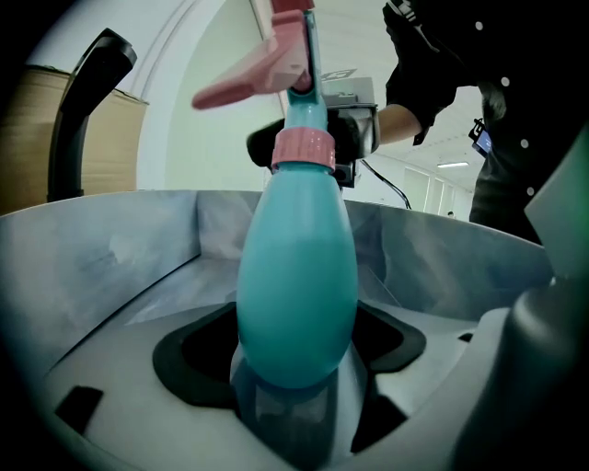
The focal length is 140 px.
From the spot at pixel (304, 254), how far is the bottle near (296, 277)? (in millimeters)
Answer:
11 millimeters
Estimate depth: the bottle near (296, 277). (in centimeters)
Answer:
6.4 centimeters
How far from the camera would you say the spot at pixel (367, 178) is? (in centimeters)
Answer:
344.9 centimeters
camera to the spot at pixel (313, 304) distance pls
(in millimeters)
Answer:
64 millimeters
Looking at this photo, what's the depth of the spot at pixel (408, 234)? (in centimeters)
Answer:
15.6 centimeters
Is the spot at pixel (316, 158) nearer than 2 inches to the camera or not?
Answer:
no
